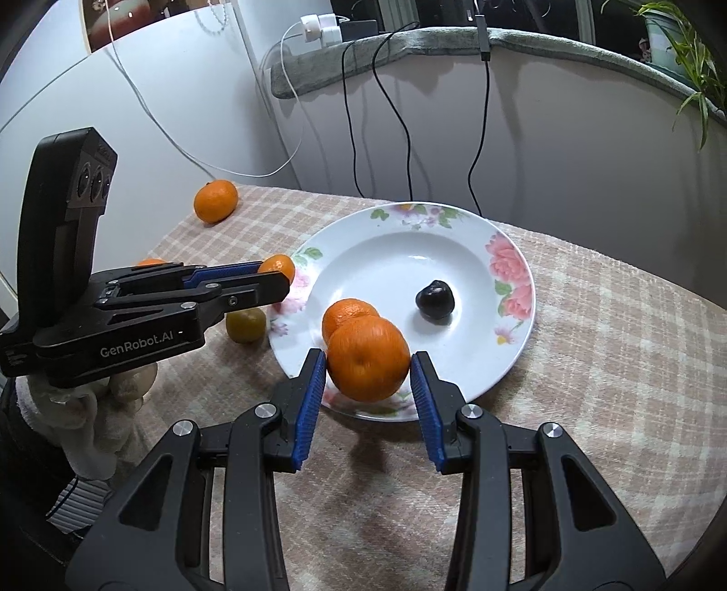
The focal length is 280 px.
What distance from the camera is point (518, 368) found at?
153 millimetres

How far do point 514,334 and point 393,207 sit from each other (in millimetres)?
148

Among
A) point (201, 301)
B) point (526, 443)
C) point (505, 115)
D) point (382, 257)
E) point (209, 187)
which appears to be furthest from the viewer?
point (209, 187)

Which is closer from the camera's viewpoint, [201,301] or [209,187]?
[201,301]

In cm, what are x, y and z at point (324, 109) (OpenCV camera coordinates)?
(-7.6, -33.0, 44.2)

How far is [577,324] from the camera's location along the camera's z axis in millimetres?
159

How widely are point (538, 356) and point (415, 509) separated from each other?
12.1cm

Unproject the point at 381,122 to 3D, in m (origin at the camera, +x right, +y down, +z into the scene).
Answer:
(0.027, -0.275, 0.411)

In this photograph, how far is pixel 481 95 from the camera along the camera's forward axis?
0.29 metres

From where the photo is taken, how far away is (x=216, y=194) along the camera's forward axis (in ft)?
1.14

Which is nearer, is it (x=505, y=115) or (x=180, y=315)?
(x=180, y=315)

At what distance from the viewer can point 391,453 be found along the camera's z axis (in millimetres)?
137

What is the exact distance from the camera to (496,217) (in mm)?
423

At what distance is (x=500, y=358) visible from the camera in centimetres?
13.2

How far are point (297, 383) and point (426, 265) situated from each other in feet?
0.50

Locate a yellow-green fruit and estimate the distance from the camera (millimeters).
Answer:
[246,325], 197 millimeters

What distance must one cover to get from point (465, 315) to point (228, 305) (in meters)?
0.14

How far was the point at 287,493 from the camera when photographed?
127 mm
